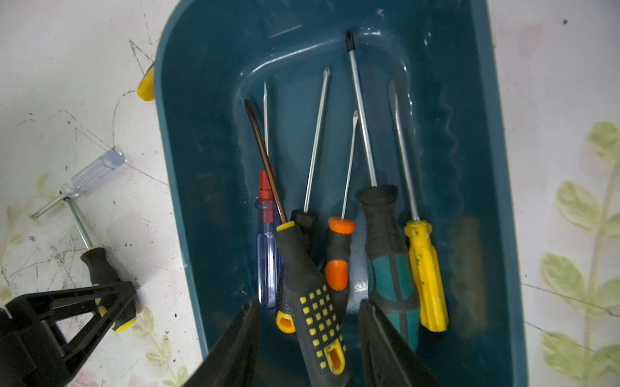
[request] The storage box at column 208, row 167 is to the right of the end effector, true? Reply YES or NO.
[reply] NO
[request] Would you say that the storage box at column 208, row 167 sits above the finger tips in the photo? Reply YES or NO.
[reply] YES.
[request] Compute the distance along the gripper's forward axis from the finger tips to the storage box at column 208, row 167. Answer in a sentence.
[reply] In the pointing direction, the distance still to close between the jaws and the storage box at column 208, row 167 is 0.080 m.
